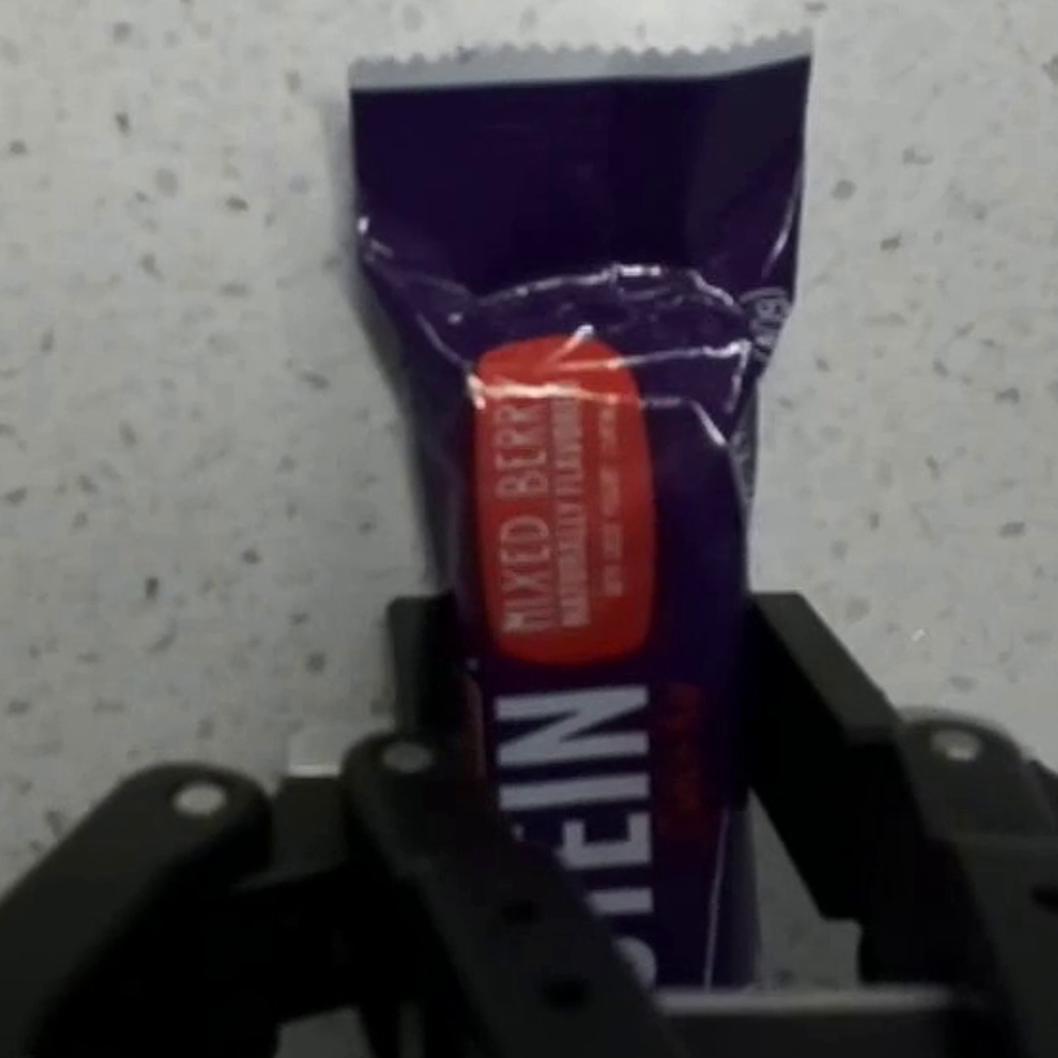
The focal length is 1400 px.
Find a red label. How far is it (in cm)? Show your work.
Pixel: (567, 490)
Endpoints: (551, 336), (575, 663)
Apparent size = sqrt((575 - 551)**2 + (663 - 336)**2) = 328 px
True size ~ 3.6 cm
Distance = focal length * true size / apparent size = 1400 * 3.6 / 328 = 15.4 cm
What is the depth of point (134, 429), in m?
0.165
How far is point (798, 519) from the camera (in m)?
0.171
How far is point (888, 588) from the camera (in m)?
0.173
